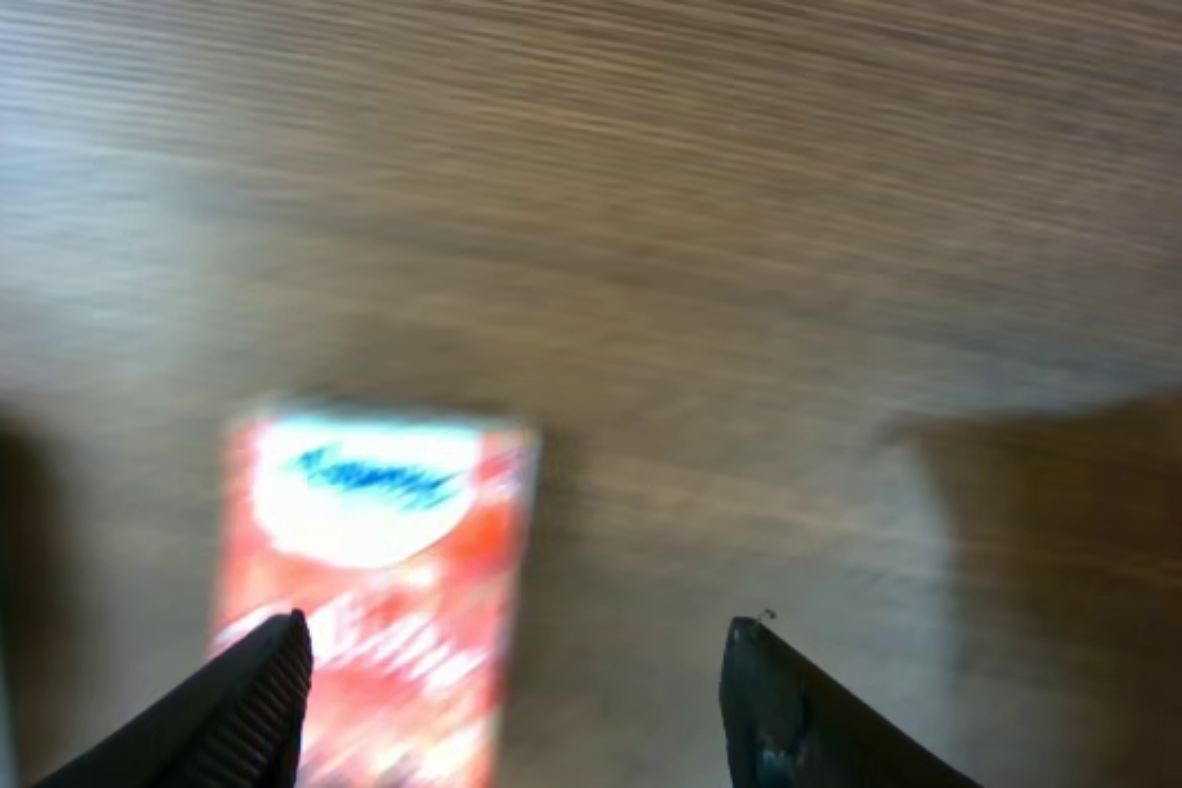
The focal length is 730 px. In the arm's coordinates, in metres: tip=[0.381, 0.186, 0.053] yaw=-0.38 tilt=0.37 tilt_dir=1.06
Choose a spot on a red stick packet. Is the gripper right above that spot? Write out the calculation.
Red stick packet: at (379, 499)
Going straight down, the gripper lands at: (502, 546)
Error right in the image ≈ -0.024 m
Error up in the image ≈ 0.010 m
Image right, in the arm's axes = (cos(yaw), sin(yaw)) = (cos(-0.38), sin(-0.38)) = (0.929, -0.371)
Image up, in the arm's axes = (-sin(yaw), cos(yaw)) = (0.371, 0.929)
Move = error right × image right + error up × image up = -0.024 × (0.929, -0.371) + 0.010 × (0.371, 0.929) = (-0.019, 0.018) m
Target = tip + move = (0.381, 0.186) + (-0.019, 0.018) = (0.362, 0.204) m
Length of the move = √((-0.019)² + 0.018²) = 0.026 m
Lined up (within 0.02 m)? 0.026 ≥ 0.02, so no
